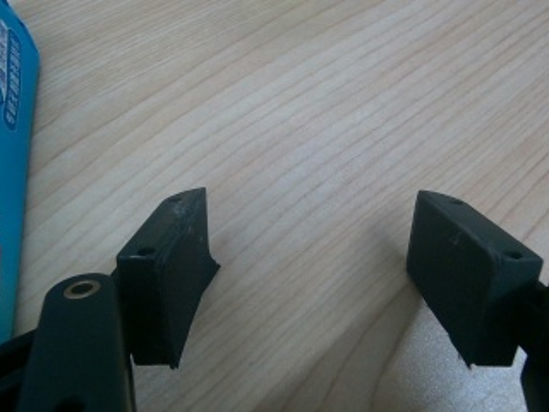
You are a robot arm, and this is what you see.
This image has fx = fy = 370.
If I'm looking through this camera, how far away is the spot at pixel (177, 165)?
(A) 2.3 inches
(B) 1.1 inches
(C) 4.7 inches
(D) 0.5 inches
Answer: C
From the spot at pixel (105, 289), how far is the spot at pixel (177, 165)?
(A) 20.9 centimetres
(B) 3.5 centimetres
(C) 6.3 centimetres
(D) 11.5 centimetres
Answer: C
